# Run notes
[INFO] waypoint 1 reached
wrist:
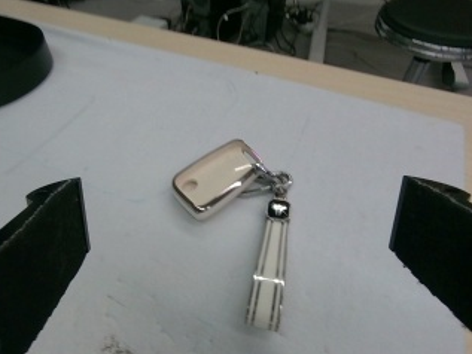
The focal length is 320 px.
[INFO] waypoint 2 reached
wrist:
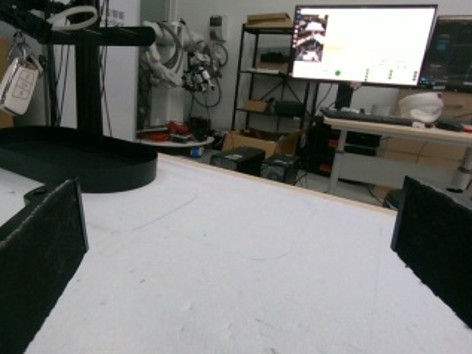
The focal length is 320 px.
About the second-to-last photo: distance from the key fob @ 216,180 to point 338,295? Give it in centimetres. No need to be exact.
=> 10 cm or so.
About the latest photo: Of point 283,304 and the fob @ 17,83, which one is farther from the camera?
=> The farther one is the fob @ 17,83.
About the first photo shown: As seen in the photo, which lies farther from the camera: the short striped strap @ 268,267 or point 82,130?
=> That's point 82,130.
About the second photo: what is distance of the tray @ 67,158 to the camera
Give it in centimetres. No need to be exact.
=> I'd say 48 cm.
